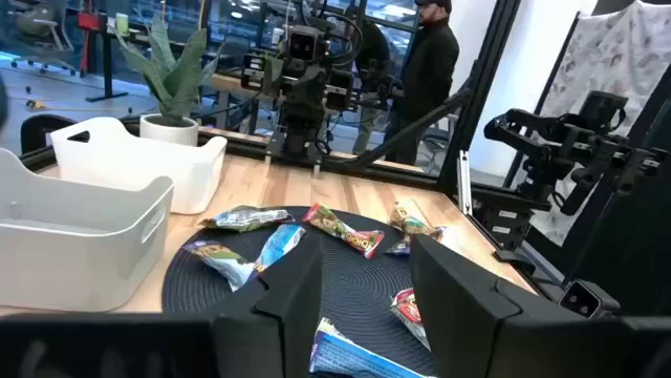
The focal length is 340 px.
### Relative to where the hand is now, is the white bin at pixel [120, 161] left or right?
Left.

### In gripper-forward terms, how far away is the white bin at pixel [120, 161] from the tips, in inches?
12.8 in.

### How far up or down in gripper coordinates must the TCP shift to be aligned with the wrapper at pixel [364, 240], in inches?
Down: 6.5 in.

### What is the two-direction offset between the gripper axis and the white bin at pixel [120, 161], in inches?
Left: 11.5 in / down: 2.2 in.

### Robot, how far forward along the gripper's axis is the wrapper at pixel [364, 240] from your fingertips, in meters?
0.317 m.

